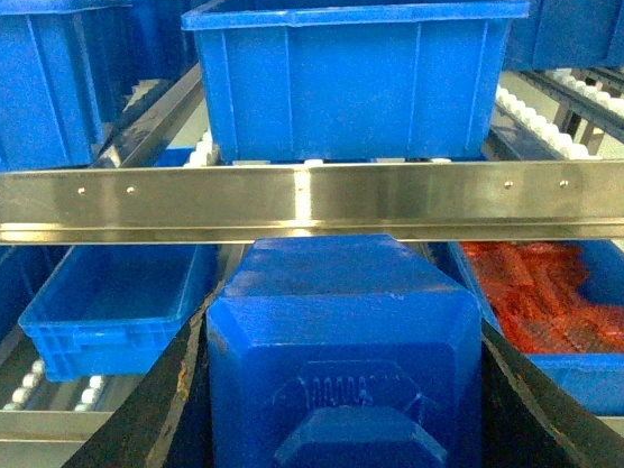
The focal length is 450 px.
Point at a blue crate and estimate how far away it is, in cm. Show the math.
Position in the image: (308, 100)
Opposite edges: (203, 71), (499, 64)
Size in the image = sqrt((499 - 203)**2 + (71 - 64)**2) = 296 px
Actual size ~ 31.3 cm
Depth = focal length * actual size / size in the image = 450 * 31.3 / 296 = 47.6 cm
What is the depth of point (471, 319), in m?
0.08
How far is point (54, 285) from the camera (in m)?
1.00
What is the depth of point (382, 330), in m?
0.07
